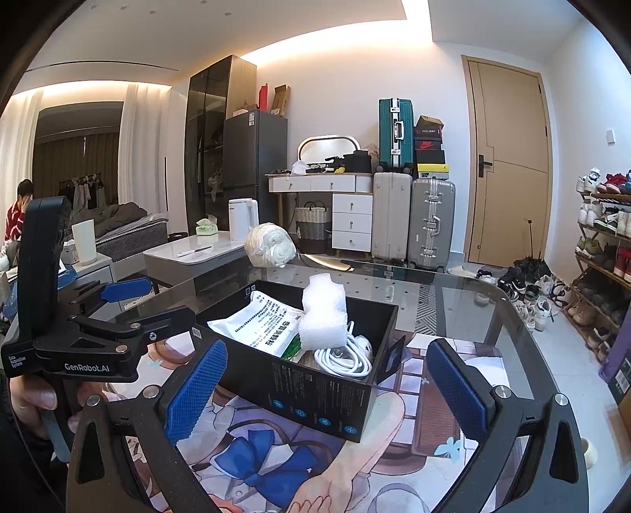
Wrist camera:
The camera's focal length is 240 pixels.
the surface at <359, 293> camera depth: 46 cm.
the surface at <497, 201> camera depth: 180 cm.
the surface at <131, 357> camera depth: 9 cm.
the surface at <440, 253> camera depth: 174 cm.
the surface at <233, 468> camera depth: 13 cm.
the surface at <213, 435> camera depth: 16 cm.
